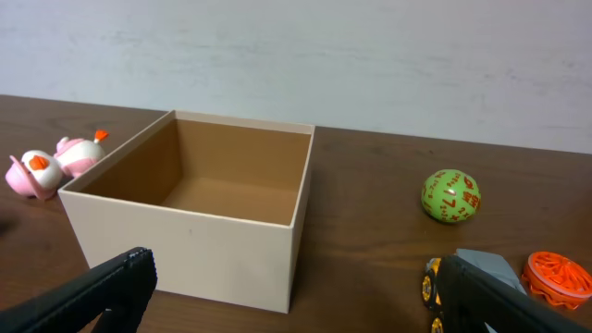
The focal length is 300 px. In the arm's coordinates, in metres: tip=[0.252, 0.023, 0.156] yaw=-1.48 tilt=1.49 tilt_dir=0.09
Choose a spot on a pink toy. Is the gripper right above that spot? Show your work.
Pink toy: at (35, 172)
Where the gripper would land: below the picture
Gap right in the picture: about -0.303 m
Gap up in the picture: about 0.231 m
Picture right, in the arm's axes = (cos(yaw), sin(yaw)) = (cos(-1.48), sin(-1.48)) = (0.091, -0.996)
Picture up, in the arm's axes = (-sin(yaw), cos(yaw)) = (0.996, 0.091)
Move = gap right * picture right + gap up * picture up = -0.303 * (0.091, -0.996) + 0.231 * (0.996, 0.091) = (0.203, 0.323) m
Goal = tip + move = (0.252, 0.023) + (0.203, 0.323) = (0.455, 0.346) m
Length of the move = sqrt(0.203^2 + 0.323^2) = 0.381 m
Lined up (within 0.02 m)? 0.381 >= 0.02, so no
